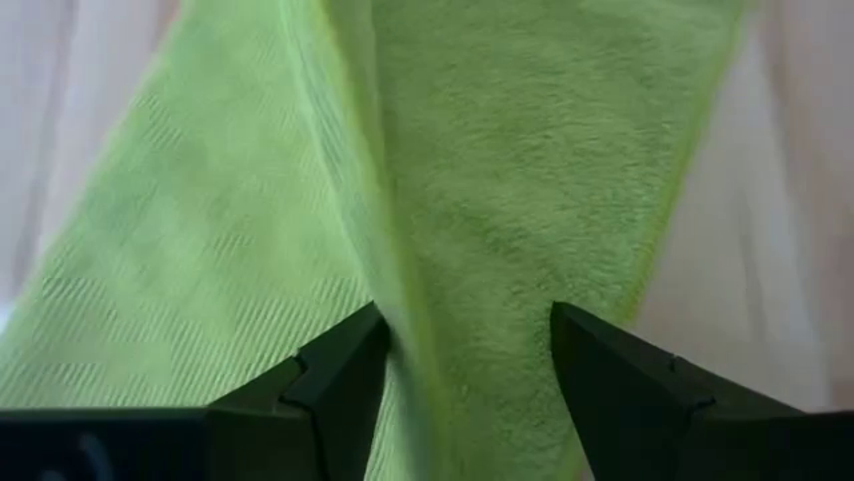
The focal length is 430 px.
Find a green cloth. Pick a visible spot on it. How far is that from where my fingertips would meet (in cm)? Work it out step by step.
Where the fingertips would meet: at (470, 320), depth ≈ 11.0 cm
Green cloth: at (416, 154), depth ≈ 11.5 cm
Forward = object depth - fingertip depth = 11.5 - 11.0 = 0.5 cm
Right of the fingertips ≈ -1.4 cm
Down from the fingertips ≈ -4.3 cm
Total distance = sqrt(forward^2 + right^2 + down^2) = sqrt(0.5^2 + (-1.4)^2 + (-4.3)^2) = 4.5 cm
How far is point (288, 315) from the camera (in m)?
0.108
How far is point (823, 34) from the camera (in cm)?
10.5
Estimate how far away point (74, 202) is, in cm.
11.9
